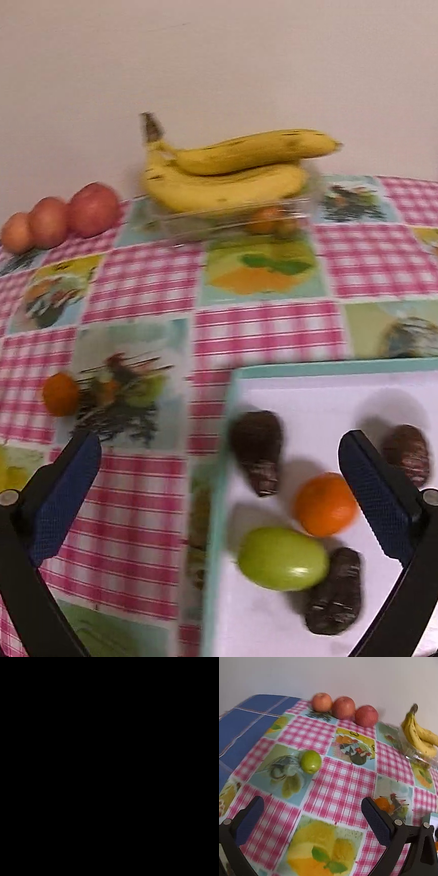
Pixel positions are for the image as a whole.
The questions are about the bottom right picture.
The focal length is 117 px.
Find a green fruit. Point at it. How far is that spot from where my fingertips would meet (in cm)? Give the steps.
Where the fingertips would meet: at (311, 792), depth ≈ 13.1 cm
Green fruit: at (310, 762), depth ≈ 20.9 cm
Forward = object depth - fingertip depth = 20.9 - 13.1 = 7.8 cm
Right of the fingertips ≈ -0.1 cm
Down from the fingertips ≈ -3.5 cm
Distance = sqrt(forward^2 + right^2 + down^2) = sqrt(7.8^2 + (-0.1)^2 + (-3.5)^2) = 8.5 cm
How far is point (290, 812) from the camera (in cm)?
18.4
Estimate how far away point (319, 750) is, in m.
0.266
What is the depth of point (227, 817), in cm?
16.2
